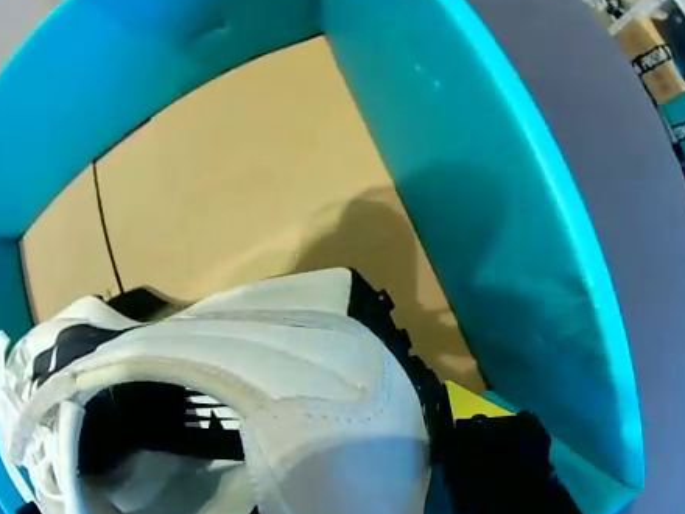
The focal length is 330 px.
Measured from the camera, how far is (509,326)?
121 mm

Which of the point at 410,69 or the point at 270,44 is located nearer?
the point at 410,69

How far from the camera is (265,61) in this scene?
207 millimetres

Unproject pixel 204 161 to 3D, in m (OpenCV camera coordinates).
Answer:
(-0.097, -0.064, 0.205)

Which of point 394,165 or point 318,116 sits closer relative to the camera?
point 394,165

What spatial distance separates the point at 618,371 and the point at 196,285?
222 mm

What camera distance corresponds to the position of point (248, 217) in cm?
20.3

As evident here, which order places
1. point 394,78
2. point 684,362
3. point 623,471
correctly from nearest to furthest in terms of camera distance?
point 623,471 < point 394,78 < point 684,362

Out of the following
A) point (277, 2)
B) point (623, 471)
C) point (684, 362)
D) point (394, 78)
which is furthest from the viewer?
point (684, 362)

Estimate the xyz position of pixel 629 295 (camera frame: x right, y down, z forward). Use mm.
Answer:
(239, 32, 197)

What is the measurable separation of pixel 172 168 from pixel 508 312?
225 millimetres

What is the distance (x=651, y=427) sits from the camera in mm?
186

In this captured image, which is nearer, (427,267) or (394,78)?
(394,78)

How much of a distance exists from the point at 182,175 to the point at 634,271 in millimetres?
366

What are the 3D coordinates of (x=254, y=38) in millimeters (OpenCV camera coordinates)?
(-70, -148, 186)

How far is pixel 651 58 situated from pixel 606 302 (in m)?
1.17

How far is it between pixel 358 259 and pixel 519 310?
109 mm

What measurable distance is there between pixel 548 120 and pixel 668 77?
0.97 meters

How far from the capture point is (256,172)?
0.20 meters

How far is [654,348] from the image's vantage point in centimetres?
19.2

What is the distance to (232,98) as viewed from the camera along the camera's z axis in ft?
0.68

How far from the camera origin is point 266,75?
207mm

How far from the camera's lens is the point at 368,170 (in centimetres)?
20.3
